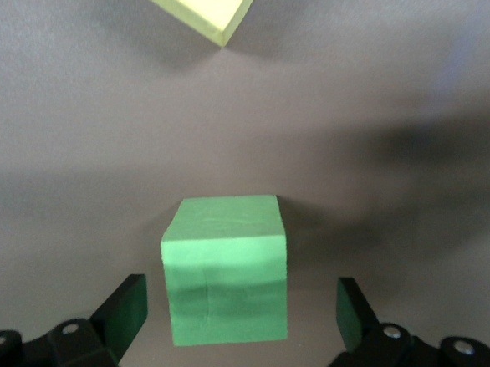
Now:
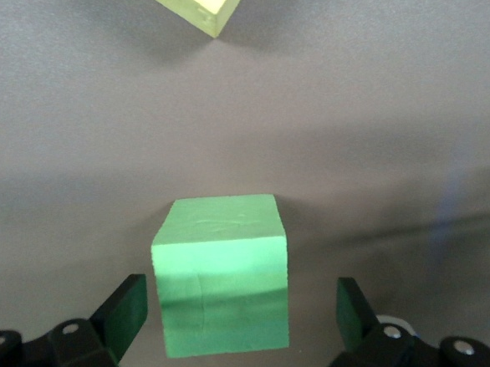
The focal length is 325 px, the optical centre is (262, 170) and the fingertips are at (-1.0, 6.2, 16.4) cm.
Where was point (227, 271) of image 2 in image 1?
[230, 268]
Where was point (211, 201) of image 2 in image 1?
[217, 200]
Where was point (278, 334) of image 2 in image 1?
[277, 327]
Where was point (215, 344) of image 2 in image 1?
[218, 335]
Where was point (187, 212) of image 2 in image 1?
[194, 211]
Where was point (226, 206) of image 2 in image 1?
[230, 206]
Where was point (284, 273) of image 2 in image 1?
[284, 271]
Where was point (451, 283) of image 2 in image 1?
[451, 276]
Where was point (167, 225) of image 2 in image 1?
[175, 222]
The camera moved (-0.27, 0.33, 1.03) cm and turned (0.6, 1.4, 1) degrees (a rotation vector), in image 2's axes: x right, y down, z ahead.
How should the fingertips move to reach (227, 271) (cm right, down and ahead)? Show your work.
In image 1: (230, 268)
Lens distortion: small
With the camera's turn undone = (230, 268) rotated by (-0.6, -1.4, -1) degrees = (224, 273)
Disparity in x = 224 − 227 = -3 px, too small to triangulate
Estimated depth ≈ 14.7 cm
Right of the camera = (x − centre x) × depth ÷ focal length = (227 − 262) × 14.7 ÷ 325 = -1.6 cm
Down from the camera = (y − centre y) × depth ÷ focal length = (271 − 170) × 14.7 ÷ 325 = 4.6 cm
From the fingertips = (right, down, depth) − fingertips = (-1.6, 4.6, 14.7) − (-1.0, 6.2, 16.4) = (-0.6, -1.6, -1.7) cm
Would closing now pinch that exact spot? maybe
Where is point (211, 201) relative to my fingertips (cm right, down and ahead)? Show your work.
In image 1: (217, 200)
Lens distortion: small
With the camera's turn undone = (217, 200) rotated by (-0.6, -1.4, -1) degrees = (209, 204)
Disparity in y = 204 − 201 = 3 px, too small to triangulate
Estimated depth ≈ 19.1 cm
Right of the camera = (x − centre x) × depth ÷ focal length = (211 − 262) × 19.1 ÷ 325 = -3.0 cm
Down from the camera = (y − centre y) × depth ÷ focal length = (201 − 170) × 19.1 ÷ 325 = 1.8 cm
From the fingertips = (right, down, depth) − fingertips = (-3.0, 1.8, 19.1) − (-1.0, 6.2, 16.4) = (-2.0, -4.4, 2.7) cm
Would closing now pinch that exact spot? no
